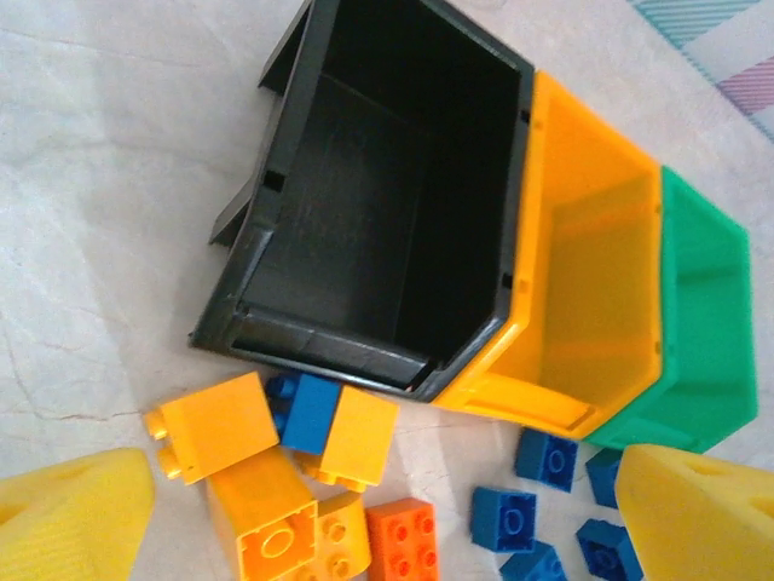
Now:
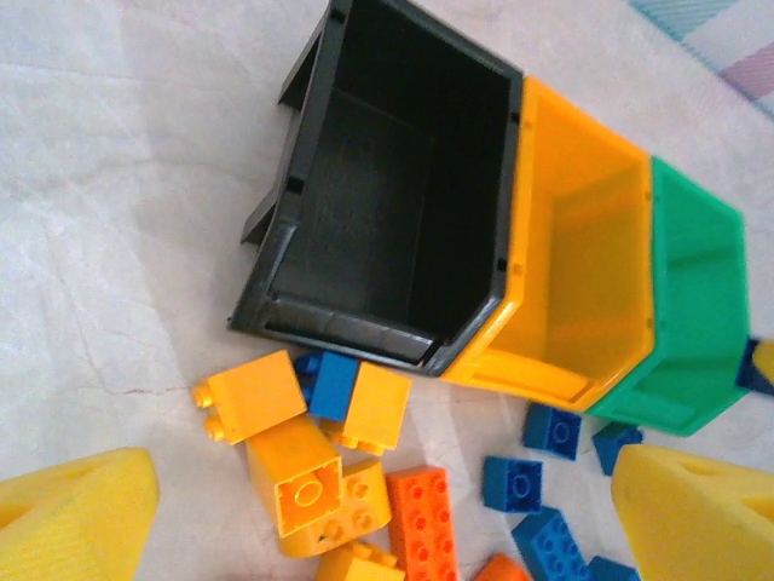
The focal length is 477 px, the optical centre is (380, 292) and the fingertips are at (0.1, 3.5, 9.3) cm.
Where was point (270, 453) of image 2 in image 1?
[233, 496]
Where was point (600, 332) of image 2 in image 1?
[603, 354]
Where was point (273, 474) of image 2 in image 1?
[236, 523]
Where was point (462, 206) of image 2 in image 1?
[461, 212]
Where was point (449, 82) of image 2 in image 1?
[452, 73]
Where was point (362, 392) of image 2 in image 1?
[343, 422]
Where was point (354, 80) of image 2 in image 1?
[346, 64]
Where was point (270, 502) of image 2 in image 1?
[231, 552]
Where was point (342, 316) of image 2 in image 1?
[324, 334]
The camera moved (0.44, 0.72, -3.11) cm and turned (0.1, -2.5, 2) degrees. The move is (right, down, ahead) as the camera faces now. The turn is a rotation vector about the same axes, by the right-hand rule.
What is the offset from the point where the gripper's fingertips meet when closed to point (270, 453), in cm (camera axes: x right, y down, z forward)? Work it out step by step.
Same point in image 1: (233, 496)
Lens distortion: small
Without the rotation = (233, 496) rotated by (-0.1, 2.5, -2) degrees = (262, 499)
Disparity in y = 499 − 453 = 46 px
Pixels from centre = 499 − 292 = 207 px
Depth = (focal length × move down − pixels from centre × move ahead) ÷ disparity = (477 × 0.72 − 207 × (-3.11)) ÷ 46 = (343.44 − (-643.77)) ÷ 46 = 987.21 ÷ 46 = 21.5 cm
Right of the camera = (x − centre x) × depth ÷ focal length = (270 − 380) × 21.5 ÷ 477 = -5.0 cm
Down from the camera = (y − centre y) × depth ÷ focal length = (453 − 292) × 21.5 ÷ 477 = 7.3 cm
Offset = (right, down, depth) − fingertips = (-5.0, 7.3, 21.5) − (0.1, 3.5, 9.3) = (-5.1, 3.8, 12.2) cm
Between the fingers? no
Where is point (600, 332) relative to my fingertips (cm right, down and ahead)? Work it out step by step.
Same point in image 1: (603, 354)
Lens distortion: small
Without the rotation = (603, 354) rotated by (-0.1, 2.5, -2) degrees = (631, 348)
Disparity in x = 631 − 600 = 31 px
Pixels from centre = 631 − 380 = 251 px
Depth = (focal length × move right − pixels from centre × move ahead) ÷ disparity = (477 × 0.44 − 251 × (-3.11)) ÷ 31 = (209.88 − (-780.61)) ÷ 31 = 990.49 ÷ 31 = 32.0 cm
Right of the camera = (x − centre x) × depth ÷ focal length = (600 − 380) × 32.0 ÷ 477 = 14.8 cm
Down from the camera = (y − centre y) × depth ÷ focal length = (332 − 292) × 32.0 ÷ 477 = 2.7 cm
Offset = (right, down, depth) − fingertips = (14.8, 2.7, 32.0) − (0.1, 3.5, 9.3) = (14.7, -0.8, 22.7) cm
Between the fingers? no
